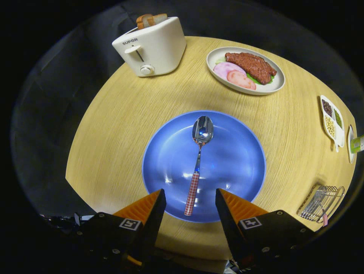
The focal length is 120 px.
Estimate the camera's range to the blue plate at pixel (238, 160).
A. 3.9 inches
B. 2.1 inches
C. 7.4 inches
C. 7.4 inches
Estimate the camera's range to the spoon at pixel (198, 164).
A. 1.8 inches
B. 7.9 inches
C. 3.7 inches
B. 7.9 inches
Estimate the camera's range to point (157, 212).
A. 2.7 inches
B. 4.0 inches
B. 4.0 inches
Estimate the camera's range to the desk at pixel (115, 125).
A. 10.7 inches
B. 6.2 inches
A. 10.7 inches
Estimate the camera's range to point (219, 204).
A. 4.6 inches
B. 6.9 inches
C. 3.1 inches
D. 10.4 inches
A. 4.6 inches
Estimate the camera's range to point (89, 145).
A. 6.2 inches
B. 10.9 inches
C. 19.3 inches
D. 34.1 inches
B. 10.9 inches
